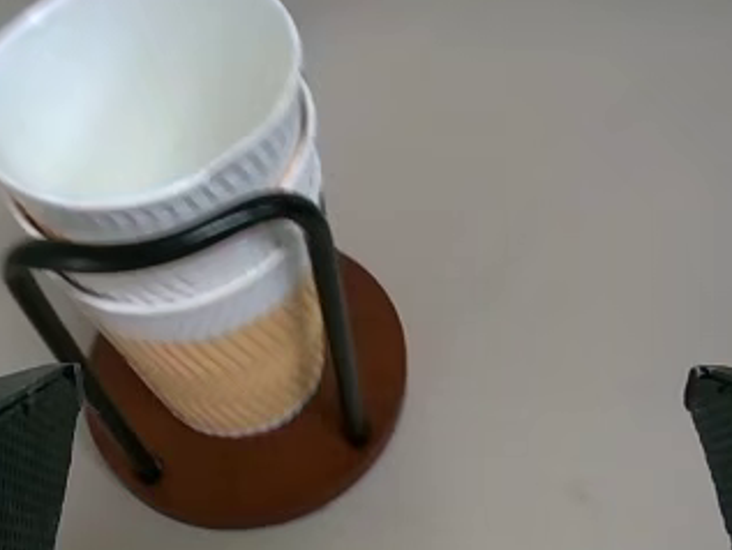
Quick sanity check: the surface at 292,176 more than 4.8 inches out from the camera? Yes
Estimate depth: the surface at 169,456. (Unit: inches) The camera is 10.8 inches from the surface at 169,456.
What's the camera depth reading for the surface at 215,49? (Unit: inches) The depth is 8.6 inches.
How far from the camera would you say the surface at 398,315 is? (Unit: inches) The depth is 11.8 inches.
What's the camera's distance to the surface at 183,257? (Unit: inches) It's about 7.3 inches away.
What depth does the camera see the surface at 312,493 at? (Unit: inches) Maybe 10.4 inches.
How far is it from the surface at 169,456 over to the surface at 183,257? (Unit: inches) About 4.3 inches, straight-line.
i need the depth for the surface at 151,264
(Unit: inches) The depth is 7.1 inches.
